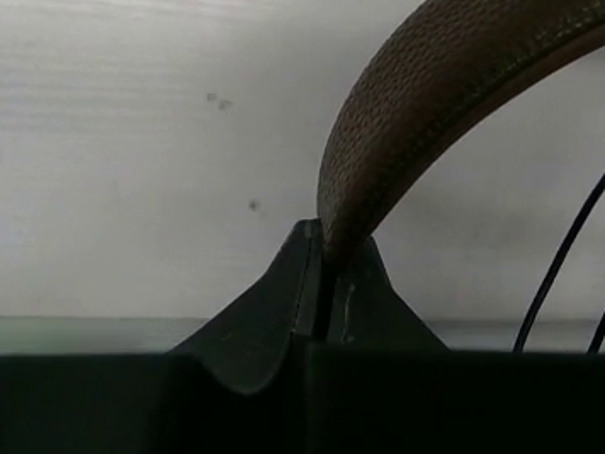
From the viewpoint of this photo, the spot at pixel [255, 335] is 0.089m away.
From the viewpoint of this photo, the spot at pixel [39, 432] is 0.034m away.
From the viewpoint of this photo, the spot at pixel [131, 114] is 0.236m away.
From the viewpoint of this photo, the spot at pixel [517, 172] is 0.253m away.
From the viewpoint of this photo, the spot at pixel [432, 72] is 0.107m away.
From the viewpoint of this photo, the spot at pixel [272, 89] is 0.237m away.
